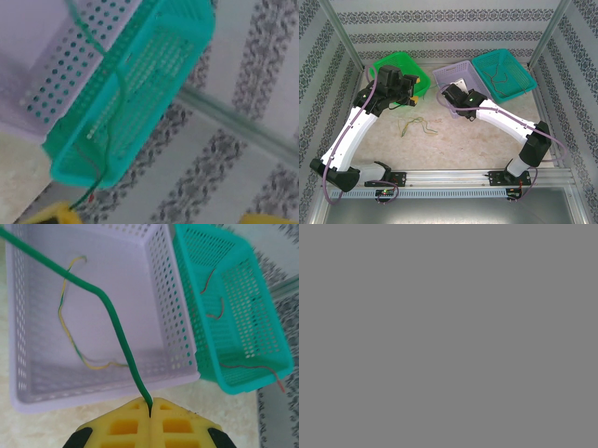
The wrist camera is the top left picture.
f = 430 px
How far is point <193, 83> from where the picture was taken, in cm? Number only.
96.6
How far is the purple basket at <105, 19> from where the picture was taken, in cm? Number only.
55.9
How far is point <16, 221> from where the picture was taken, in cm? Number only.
79.6
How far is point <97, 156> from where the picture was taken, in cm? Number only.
77.7
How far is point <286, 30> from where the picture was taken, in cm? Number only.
69.5
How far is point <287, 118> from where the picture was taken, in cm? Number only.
85.7
